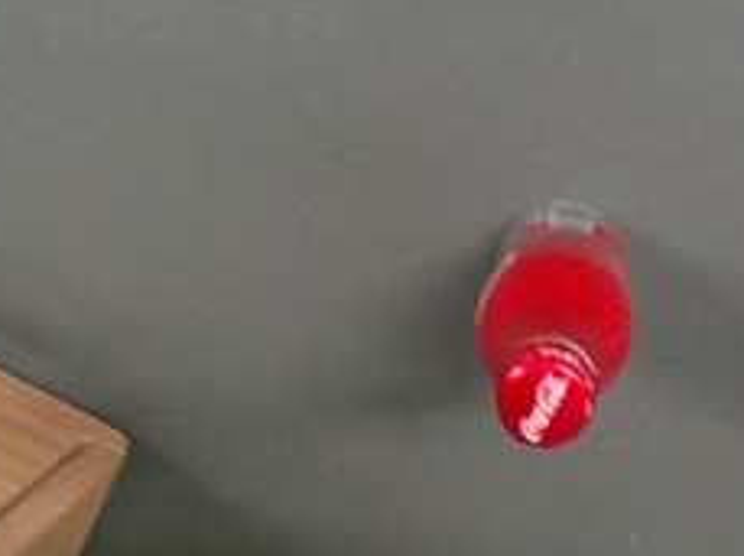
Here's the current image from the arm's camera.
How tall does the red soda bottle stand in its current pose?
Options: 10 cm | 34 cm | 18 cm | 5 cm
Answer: 18 cm
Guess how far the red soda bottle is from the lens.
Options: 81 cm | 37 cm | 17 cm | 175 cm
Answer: 37 cm
